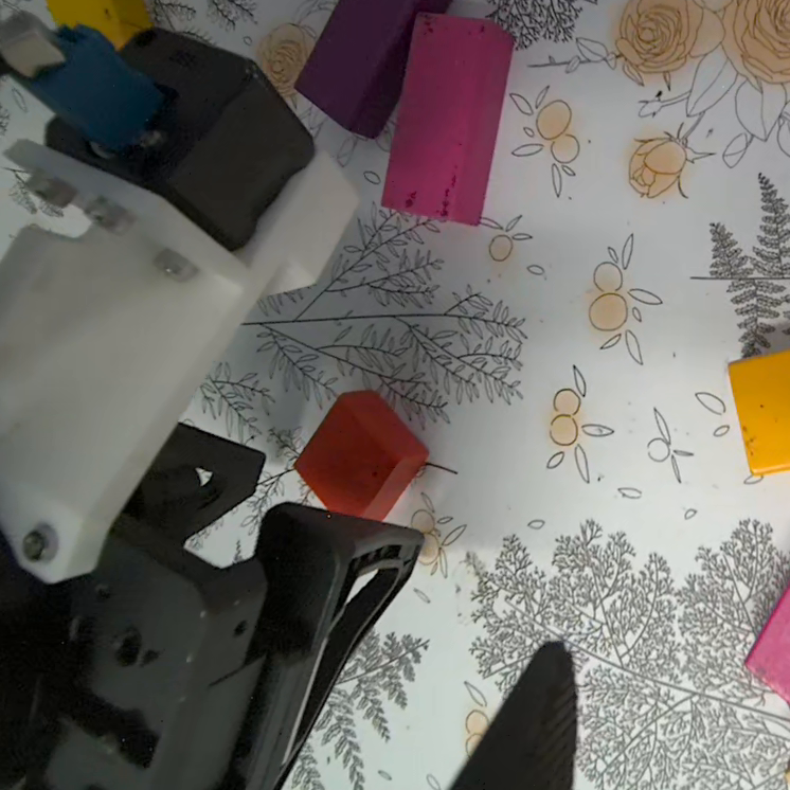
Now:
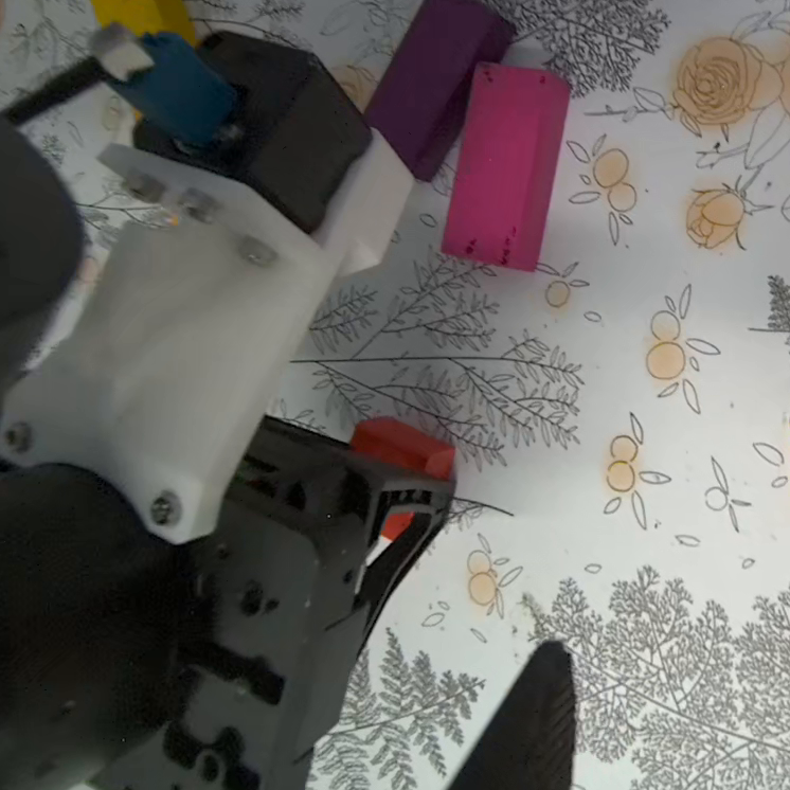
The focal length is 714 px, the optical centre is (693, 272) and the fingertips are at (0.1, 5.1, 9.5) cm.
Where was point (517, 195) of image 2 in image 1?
[459, 148]
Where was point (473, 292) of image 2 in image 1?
[417, 249]
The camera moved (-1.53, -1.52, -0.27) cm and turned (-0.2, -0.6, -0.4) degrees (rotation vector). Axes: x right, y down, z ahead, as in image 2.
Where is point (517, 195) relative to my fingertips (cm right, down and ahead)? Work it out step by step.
In image 1: (459, 148)
Lens distortion: small
With the camera's turn undone = (459, 148) rotated by (0.2, 0.6, 0.4) degrees = (468, 144)
Disparity in y = 144 - 195 = -51 px
Pixels from centre = 144 - 272 = -128 px
Depth = (focal length * move down - pixels from centre * move ahead) / disparity = (714 * (-1.52) - (-128) * (-0.27)) / (-51) = (-1085.28 - 34.56) / (-51) = -1119.84 / (-51) = 22.0 cm
Right of the camera ~ -5.5 cm
Down from the camera ~ -2.2 cm
Offset = (right, down, depth) - fingertips = (-5.5, -2.2, 22.0) - (0.1, 5.1, 9.5) = (-5.6, -7.3, 12.5) cm
If I closed now, would that point be between the fingertips? no
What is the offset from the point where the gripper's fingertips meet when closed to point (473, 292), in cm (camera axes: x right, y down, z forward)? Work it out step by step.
In image 1: (417, 249)
Lens distortion: small
With the camera's turn undone = (417, 249) rotated by (0.2, 0.6, 0.4) degrees = (426, 245)
Disparity in x = 426 - 473 = -47 px
Pixels from centre = 426 - 693 = -267 px
Depth = (focal length * move right - pixels from centre * move ahead) / disparity = (714 * (-1.53) - (-267) * (-0.27)) / (-47) = (-1092.42 - 72.09) / (-47) = -1164.51 / (-47) = 24.8 cm
Right of the camera = (x - centre x) * depth / focal length = (473 - 693) * 24.8 / 714 = -7.6 cm
Down from the camera = (y - centre y) * depth / focal length = (292 - 272) * 24.8 / 714 = 0.7 cm
Offset = (right, down, depth) - fingertips = (-7.6, 0.7, 24.8) - (0.1, 5.1, 9.5) = (-7.7, -4.4, 15.3) cm
If I closed now, would that point be between the fingertips? no
